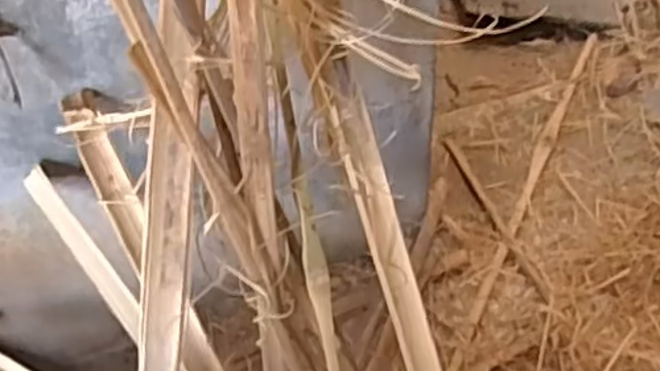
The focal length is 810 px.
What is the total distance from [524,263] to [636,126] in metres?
0.332

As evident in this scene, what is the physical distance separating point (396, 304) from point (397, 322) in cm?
1.9

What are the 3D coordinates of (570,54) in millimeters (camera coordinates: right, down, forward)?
(415, -226, 1386)

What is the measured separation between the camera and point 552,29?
1423mm

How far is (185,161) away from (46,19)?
0.189m

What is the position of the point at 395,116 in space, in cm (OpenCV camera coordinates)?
(7.7, -8.2, 95.3)

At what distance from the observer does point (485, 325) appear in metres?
1.084

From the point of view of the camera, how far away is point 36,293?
969mm

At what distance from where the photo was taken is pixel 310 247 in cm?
71.7

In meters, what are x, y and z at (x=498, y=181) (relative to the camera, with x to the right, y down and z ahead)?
(0.254, -0.006, 1.219)

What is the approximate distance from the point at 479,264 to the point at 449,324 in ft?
0.322

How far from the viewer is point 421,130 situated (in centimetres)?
98.1

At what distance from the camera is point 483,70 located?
138.9 centimetres

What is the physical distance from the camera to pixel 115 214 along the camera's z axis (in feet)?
2.533

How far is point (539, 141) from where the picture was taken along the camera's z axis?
4.129 ft

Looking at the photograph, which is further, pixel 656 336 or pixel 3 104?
pixel 656 336

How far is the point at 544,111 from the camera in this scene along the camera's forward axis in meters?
1.313

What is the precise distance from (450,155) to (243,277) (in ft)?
2.137

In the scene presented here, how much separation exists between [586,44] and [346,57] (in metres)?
0.831
